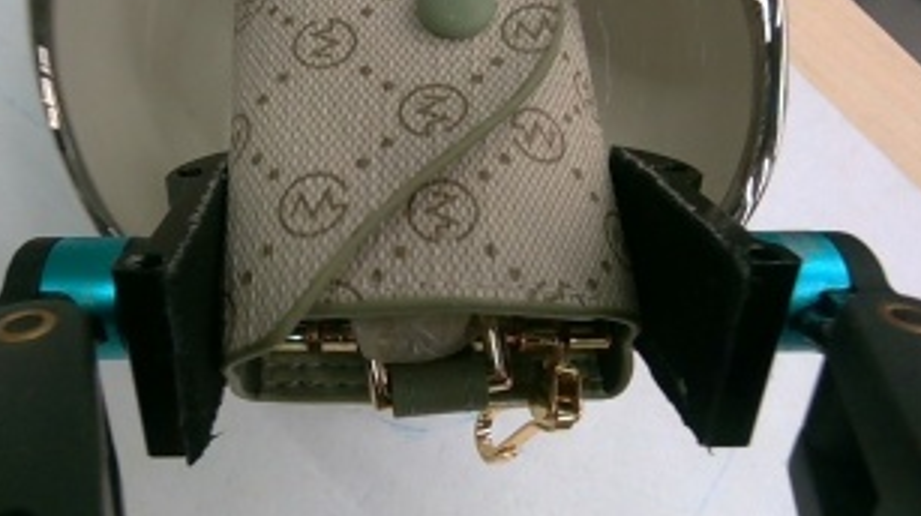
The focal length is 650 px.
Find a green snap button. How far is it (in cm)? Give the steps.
Pixel: (457, 4)
Endpoints: (418, 4), (496, 4)
Apparent span = 496 - 418 = 78 px
Actual span ≈ 1.2 cm
Depth = focal length * actual span / apparent span = 650 * 1.2 / 78 = 10.0 cm
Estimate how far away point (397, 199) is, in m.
0.090
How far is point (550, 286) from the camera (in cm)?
8.7
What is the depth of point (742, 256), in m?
0.074
